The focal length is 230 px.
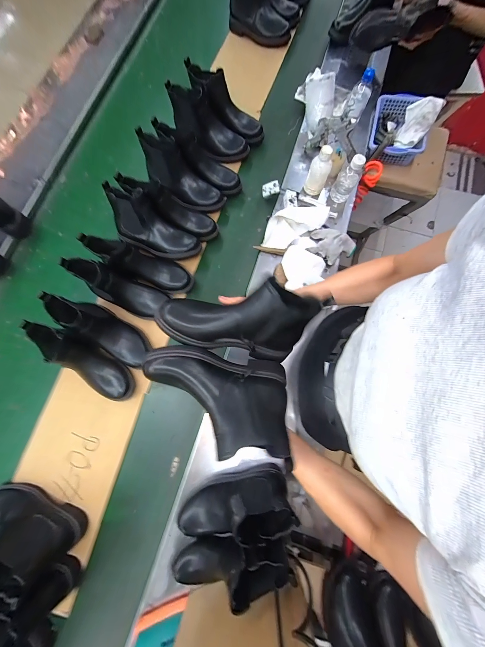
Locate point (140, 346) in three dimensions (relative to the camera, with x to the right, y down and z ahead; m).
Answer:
(-0.290, 0.065, 0.659)

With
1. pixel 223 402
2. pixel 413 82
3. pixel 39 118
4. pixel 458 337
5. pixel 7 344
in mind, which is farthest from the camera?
pixel 413 82

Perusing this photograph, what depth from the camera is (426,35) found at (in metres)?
0.765

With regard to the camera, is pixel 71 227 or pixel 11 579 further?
pixel 71 227

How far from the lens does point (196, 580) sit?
1.591 ft

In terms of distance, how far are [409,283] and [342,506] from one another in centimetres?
31.4

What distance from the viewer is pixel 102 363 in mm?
597

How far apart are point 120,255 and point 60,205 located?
45.7 cm

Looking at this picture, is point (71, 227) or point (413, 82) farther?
point (413, 82)

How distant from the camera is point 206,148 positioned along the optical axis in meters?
0.776

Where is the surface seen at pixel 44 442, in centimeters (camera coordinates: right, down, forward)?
(-50.2, 30.2, 58.7)

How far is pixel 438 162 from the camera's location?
0.806 metres

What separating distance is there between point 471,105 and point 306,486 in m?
2.309

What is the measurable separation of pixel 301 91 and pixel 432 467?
3.658 ft

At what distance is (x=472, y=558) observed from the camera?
5.93 inches

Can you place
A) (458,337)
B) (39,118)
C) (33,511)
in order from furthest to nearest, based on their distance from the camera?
(39,118) > (33,511) > (458,337)

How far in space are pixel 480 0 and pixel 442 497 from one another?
143.5 cm

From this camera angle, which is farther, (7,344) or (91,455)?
(7,344)

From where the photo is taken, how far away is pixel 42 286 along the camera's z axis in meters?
0.728

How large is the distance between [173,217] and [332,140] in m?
0.553

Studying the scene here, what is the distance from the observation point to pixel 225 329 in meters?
0.376

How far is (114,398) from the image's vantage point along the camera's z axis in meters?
0.605

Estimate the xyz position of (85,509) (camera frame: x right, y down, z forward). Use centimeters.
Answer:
(-39.3, 46.5, 58.1)
